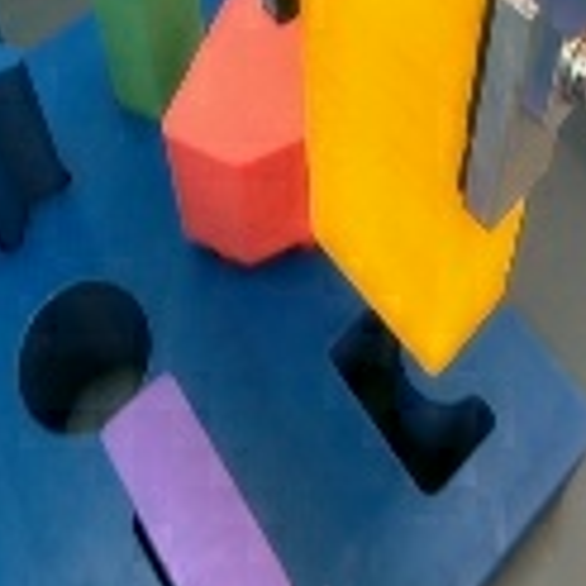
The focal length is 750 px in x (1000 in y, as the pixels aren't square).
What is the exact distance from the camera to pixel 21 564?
227mm

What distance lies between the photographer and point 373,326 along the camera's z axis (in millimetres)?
268

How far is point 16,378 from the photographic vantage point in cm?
25.1

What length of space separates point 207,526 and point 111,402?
132 millimetres

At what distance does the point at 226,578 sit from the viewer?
0.565ft

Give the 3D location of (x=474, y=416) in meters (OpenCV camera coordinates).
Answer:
(0.061, 0.031, 0.250)

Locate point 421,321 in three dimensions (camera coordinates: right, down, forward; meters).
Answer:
(0.029, 0.005, 0.169)

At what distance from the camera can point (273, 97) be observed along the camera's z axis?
0.742 ft

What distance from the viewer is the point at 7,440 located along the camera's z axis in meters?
0.243

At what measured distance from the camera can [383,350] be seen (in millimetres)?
288

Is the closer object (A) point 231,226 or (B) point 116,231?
(A) point 231,226

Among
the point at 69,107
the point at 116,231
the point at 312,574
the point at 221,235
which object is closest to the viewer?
the point at 312,574

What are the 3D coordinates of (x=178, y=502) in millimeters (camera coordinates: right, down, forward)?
(-26, 36, 179)

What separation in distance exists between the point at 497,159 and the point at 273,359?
141 mm

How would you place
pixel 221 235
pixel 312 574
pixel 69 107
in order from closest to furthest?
pixel 312 574
pixel 221 235
pixel 69 107

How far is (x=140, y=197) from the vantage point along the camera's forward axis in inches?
10.91

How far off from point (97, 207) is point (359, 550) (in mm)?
132

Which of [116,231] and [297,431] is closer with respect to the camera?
[297,431]

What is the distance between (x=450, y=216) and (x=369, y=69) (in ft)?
0.087

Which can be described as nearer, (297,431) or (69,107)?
(297,431)

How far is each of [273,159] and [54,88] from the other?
0.123 m

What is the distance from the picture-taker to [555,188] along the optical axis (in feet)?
1.094

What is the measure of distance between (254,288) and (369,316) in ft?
0.132
